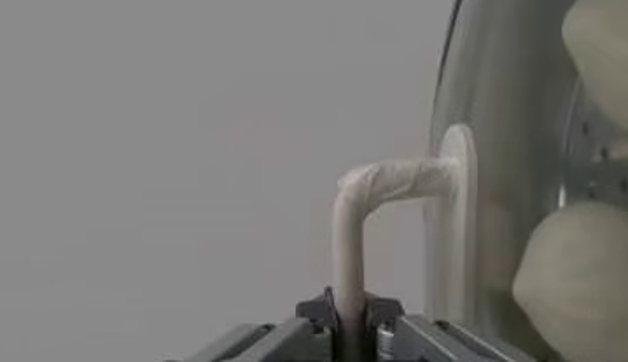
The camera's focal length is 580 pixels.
From the camera, how far is the surface at (182, 310)? Answer: Its depth is about 454 millimetres.
From the camera, how far is the surface at (205, 41)? Answer: Its depth is about 474 millimetres.
From the camera, how far is the surface at (341, 133)? Answer: Its depth is about 480 millimetres.
From the camera, how far is the surface at (375, 20)? Answer: Its depth is about 488 millimetres.
From the camera, how far is the surface at (14, 338)? Answer: Its depth is about 434 millimetres.
From the camera, how far is the surface at (595, 340)? Answer: Its depth is about 242 millimetres.
In this picture, how far from the camera is the surface at (34, 303)? Answer: 438 millimetres from the camera.
